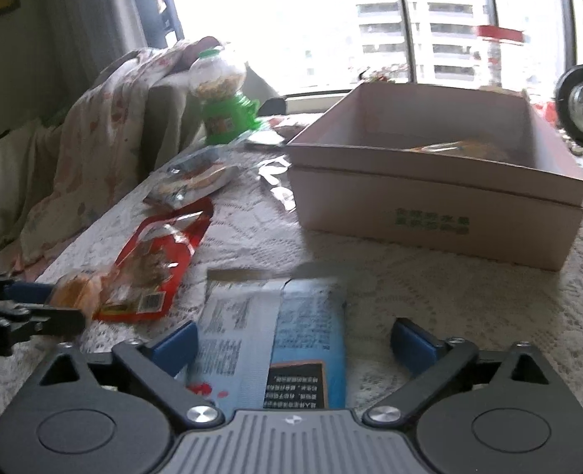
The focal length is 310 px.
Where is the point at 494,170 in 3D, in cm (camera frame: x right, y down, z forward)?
(11.1, -3.8, 14.1)

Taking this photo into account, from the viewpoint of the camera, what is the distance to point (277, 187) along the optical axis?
0.973ft

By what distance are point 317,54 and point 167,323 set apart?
8.760 feet

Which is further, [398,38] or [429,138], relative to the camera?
[398,38]

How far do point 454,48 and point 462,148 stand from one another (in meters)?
2.33

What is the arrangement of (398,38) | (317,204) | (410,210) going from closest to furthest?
(410,210) → (317,204) → (398,38)

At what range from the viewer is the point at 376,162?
17.5cm

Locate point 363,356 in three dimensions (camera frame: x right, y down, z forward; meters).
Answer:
(0.035, 0.058, 0.141)

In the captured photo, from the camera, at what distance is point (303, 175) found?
20.4cm

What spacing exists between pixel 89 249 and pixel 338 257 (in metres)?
0.26

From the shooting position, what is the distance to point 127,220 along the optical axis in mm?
313

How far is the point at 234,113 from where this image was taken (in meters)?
0.42

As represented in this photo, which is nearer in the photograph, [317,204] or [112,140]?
[317,204]

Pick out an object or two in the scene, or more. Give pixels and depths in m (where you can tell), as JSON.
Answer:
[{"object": "flat blue snack bag", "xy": [289, 314]}, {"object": "pink open box", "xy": [414, 218], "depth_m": 0.183}]

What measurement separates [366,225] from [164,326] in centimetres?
14.8

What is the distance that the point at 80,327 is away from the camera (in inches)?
6.77

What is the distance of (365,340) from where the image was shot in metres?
0.15

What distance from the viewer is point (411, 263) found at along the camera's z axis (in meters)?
0.18
